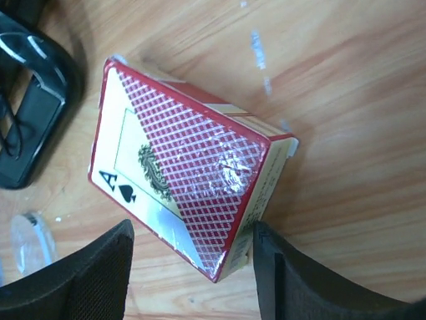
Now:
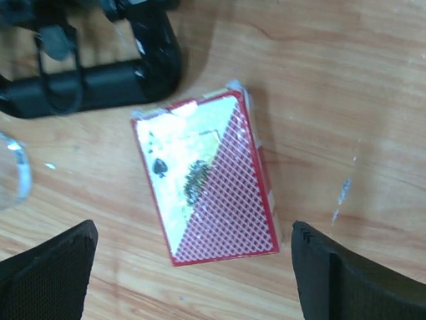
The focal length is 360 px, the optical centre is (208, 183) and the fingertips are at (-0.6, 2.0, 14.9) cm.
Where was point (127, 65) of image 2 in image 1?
[30, 82]
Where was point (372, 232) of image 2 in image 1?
[318, 74]
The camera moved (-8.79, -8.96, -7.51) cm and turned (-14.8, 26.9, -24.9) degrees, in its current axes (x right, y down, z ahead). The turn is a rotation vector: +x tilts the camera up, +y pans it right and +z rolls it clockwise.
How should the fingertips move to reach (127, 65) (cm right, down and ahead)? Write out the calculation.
Same point in image 1: (30, 82)
Lens distortion: small
Without the rotation = (30, 82) rotated by (14.8, -26.9, 24.9) degrees = (-193, -282)
Shift in y = -282 − 65 = -347 px
Pixels from centre = -282 − 183 = -465 px
Depth = (focal length × move down − pixels from centre × move ahead) / shift = (360 × (-8.96) − (-465) × (-7.51)) / (-347) = (-3225.6 − 3492.15) / (-347) = -6717.75 / (-347) = 19.4 cm
Right of the camera = (x − centre x) × depth / focal length = (127 − 208) × 19.4 / 360 = -4.4 cm
Down from the camera = (y − centre y) × depth / focal length = (65 − 183) × 19.4 / 360 = -6.4 cm
From the fingertips = (right, down, depth) − fingertips = (-4.4, -6.4, 19.4) − (-0.6, 2.0, 14.9) = (-3.8, -8.4, 4.5) cm
Between the fingers? no
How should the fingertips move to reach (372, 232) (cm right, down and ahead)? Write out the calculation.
Same point in image 1: (318, 74)
Lens distortion: small
Without the rotation = (318, 74) rotated by (14.8, -26.9, 24.9) degrees = (210, -2)
Shift in y = -2 − 232 = -234 px
Pixels from centre = -2 − 183 = -185 px
Depth = (focal length × move down − pixels from centre × move ahead) / shift = (360 × (-8.96) − (-185) × (-7.51)) / (-234) = (-3225.6 − 1389.35) / (-234) = -4614.95 / (-234) = 19.7 cm
Right of the camera = (x − centre x) × depth / focal length = (372 − 208) × 19.7 / 360 = 9.0 cm
Down from the camera = (y − centre y) × depth / focal length = (232 − 183) × 19.7 / 360 = 2.7 cm
From the fingertips = (right, down, depth) − fingertips = (9.0, 2.7, 19.7) − (-0.6, 2.0, 14.9) = (9.6, 0.7, 4.8) cm
Between the fingers? no
